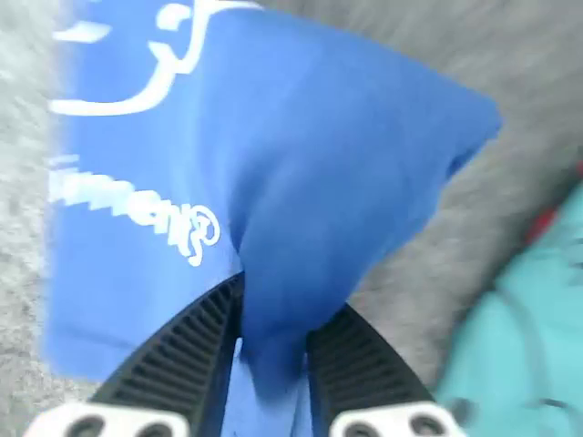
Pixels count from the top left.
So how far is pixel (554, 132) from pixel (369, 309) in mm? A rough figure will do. I get 111 mm.
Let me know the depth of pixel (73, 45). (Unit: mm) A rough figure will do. Looks like 164 mm.
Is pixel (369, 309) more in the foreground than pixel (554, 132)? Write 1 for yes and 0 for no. 0
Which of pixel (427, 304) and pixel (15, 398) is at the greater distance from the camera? pixel (15, 398)
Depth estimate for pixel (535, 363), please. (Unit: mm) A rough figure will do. Approximately 155 mm.
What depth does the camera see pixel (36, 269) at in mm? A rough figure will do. Close to 203 mm.
